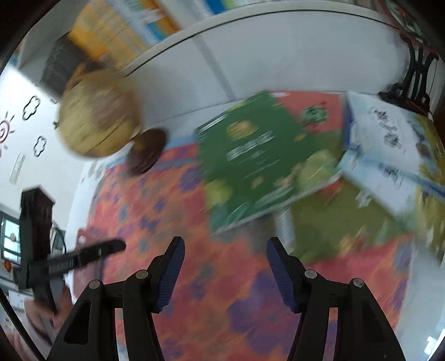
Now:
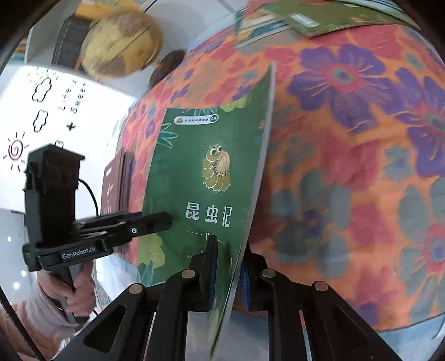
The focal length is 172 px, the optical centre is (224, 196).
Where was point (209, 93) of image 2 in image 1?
hidden
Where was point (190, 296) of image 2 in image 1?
on the gripper
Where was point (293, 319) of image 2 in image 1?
on the gripper
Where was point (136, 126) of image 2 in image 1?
[108, 213]
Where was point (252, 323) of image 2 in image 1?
out of view
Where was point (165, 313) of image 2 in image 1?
on the gripper
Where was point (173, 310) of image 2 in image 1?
on the gripper
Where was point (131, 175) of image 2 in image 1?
[103, 266]
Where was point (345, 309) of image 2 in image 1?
on the gripper
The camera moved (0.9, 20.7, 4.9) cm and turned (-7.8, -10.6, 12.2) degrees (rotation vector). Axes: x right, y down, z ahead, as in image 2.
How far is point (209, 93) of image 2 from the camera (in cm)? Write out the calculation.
Match in image 1: hidden, so can't triangulate
Depth ~ 19.8 cm
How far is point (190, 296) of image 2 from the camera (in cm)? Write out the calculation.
Match in image 1: it moves with the camera, so can't triangulate
Depth ~ 6.9 cm
